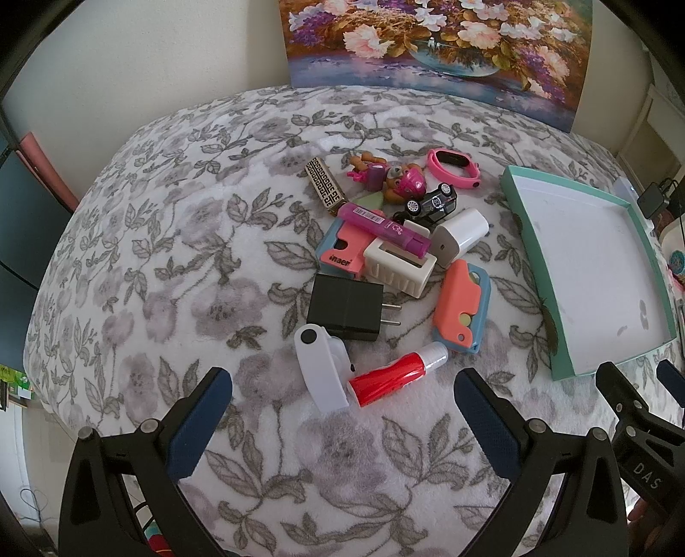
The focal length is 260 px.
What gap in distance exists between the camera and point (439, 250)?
0.205 meters

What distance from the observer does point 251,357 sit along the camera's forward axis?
0.655 feet

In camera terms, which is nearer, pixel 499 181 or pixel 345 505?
pixel 345 505

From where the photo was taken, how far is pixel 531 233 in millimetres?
195

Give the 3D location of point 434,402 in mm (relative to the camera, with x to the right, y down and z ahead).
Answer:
(69, 80, 175)

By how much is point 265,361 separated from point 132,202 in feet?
1.190

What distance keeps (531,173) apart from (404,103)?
239 mm

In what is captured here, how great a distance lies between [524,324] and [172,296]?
1.104ft

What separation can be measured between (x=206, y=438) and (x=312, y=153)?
1.023 feet

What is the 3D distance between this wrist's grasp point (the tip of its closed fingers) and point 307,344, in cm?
2.9

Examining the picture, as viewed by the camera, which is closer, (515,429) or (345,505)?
(515,429)

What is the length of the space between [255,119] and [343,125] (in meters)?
0.162

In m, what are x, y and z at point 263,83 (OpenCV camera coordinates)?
(-0.179, -0.482, 0.439)

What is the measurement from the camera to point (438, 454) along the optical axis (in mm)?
158

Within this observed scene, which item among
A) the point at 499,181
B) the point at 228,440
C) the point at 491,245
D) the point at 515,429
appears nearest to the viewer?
the point at 515,429

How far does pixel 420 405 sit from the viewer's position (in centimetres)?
17.5

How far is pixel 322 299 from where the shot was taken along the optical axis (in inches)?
7.21

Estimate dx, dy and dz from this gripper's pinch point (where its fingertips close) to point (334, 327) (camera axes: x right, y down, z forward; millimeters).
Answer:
(-5, -12, 48)

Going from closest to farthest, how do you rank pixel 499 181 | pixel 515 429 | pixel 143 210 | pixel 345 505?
pixel 515 429, pixel 345 505, pixel 499 181, pixel 143 210

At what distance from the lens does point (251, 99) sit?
15.68 inches

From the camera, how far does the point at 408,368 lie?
0.547 feet

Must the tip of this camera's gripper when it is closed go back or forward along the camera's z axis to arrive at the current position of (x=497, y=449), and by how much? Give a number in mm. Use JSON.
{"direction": "back", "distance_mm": 65}

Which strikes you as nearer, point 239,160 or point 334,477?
point 334,477

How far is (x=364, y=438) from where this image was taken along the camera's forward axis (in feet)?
0.553

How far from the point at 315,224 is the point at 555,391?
0.276 m

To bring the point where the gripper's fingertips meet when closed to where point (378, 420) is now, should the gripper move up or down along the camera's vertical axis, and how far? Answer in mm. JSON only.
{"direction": "down", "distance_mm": 56}

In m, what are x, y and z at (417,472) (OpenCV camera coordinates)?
(0.055, 0.129, 0.154)
